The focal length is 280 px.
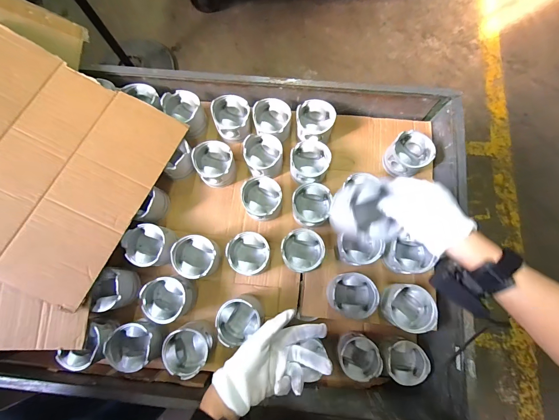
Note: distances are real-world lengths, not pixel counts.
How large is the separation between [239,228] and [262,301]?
183mm

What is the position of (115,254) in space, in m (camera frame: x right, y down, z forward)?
(-0.346, 0.094, 0.581)

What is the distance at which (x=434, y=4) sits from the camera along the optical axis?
140.1cm

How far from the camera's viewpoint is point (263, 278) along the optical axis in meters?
0.658

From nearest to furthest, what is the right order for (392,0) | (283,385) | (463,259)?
(463,259), (283,385), (392,0)

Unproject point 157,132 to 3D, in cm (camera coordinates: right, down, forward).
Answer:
(-27.9, -17.7, 62.6)

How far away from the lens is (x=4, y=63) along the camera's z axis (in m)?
0.590

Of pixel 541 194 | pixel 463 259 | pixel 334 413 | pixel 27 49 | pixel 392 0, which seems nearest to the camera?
pixel 463 259

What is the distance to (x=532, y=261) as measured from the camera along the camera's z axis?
1375mm

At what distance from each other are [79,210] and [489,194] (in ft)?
4.897

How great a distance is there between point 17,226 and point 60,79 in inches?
12.94

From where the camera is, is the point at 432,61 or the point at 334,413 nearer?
the point at 334,413

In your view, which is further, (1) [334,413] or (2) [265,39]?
(2) [265,39]

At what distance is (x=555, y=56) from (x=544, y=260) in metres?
0.983

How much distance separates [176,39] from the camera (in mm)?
1490

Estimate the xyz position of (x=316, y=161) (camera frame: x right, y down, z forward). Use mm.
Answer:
(90, -119, 680)

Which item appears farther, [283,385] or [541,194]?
[541,194]

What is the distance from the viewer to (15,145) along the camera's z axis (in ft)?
1.918

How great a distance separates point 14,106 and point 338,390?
37.62 inches

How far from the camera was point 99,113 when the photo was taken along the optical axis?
628 mm

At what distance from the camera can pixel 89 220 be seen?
577 millimetres

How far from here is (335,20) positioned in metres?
1.421

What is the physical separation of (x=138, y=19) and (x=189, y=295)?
1.481m
